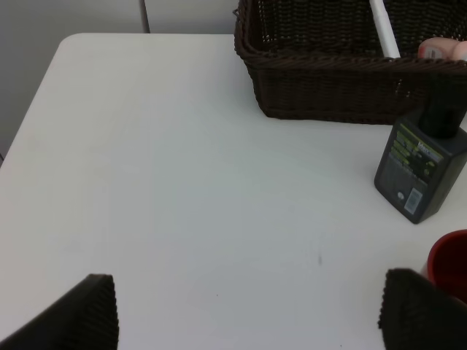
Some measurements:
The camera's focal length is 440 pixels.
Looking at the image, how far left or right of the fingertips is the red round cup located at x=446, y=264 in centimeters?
right: 17.2 centimetres
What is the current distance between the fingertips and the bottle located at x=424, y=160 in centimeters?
32.3 centimetres
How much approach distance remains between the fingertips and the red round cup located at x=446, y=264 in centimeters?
21.0 centimetres
